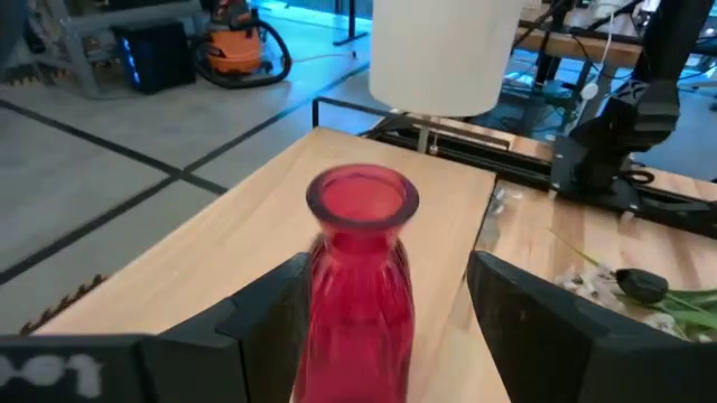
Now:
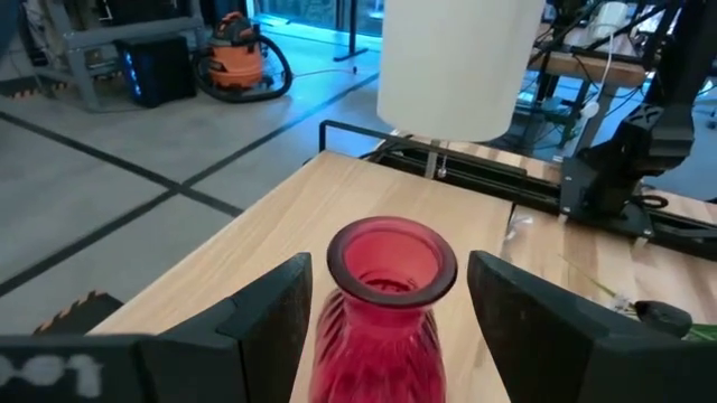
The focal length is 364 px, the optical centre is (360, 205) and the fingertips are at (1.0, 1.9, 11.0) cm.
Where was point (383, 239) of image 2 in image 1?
[356, 184]
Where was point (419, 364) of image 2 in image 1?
[390, 296]
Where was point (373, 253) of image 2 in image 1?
[348, 196]
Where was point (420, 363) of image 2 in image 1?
[391, 295]
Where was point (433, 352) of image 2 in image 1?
[404, 286]
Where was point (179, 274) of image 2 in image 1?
[168, 248]
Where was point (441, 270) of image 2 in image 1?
[405, 202]
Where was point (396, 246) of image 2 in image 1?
[367, 190]
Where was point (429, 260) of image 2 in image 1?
[396, 198]
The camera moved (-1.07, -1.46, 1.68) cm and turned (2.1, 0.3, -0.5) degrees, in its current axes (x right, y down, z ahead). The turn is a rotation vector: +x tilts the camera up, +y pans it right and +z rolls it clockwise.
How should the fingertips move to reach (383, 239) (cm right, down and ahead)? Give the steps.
Same point in image 1: (356, 184)
Lens distortion: small
With the camera's turn undone = (356, 184) rotated by (-2.1, -0.3, 0.5) degrees = (354, 197)
Disparity in y = 197 - 239 = -42 px
Pixels from centre = 197 - 205 = -8 px
Depth = (focal length * move down - pixels from centre * move ahead) / disparity = (364 * (-1.46) - (-8) * 1.68) / (-42) = (-531.44 - (-13.44)) / (-42) = -518 / (-42) = 12.3 cm
Right of the camera = (x - centre x) * depth / focal length = (383 - 360) * 12.3 / 364 = 0.8 cm
Down from the camera = (y - centre y) * depth / focal length = (239 - 205) * 12.3 / 364 = 1.1 cm
Offset = (right, down, depth) - fingertips = (0.8, 1.1, 12.3) - (1.0, 1.9, 11.0) = (-0.2, -0.8, 1.3) cm
Between the fingers? no
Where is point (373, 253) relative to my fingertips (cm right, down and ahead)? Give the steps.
Same point in image 1: (348, 196)
Lens distortion: small
With the camera's turn undone = (348, 196) rotated by (-2.1, -0.3, 0.5) degrees = (346, 209)
Disparity in y = 209 - 253 = -44 px
Pixels from centre = 209 - 205 = 4 px
Depth = (focal length * move down - pixels from centre * move ahead) / disparity = (364 * (-1.46) - 4 * 1.68) / (-44) = (-531.44 - 6.72) / (-44) = -538.16 / (-44) = 12.2 cm
Right of the camera = (x - centre x) * depth / focal length = (373 - 360) * 12.2 / 364 = 0.4 cm
Down from the camera = (y - centre y) * depth / focal length = (253 - 205) * 12.2 / 364 = 1.6 cm
Offset = (right, down, depth) - fingertips = (0.4, 1.6, 12.2) - (1.0, 1.9, 11.0) = (-0.6, -0.3, 1.2) cm
Between the fingers? maybe
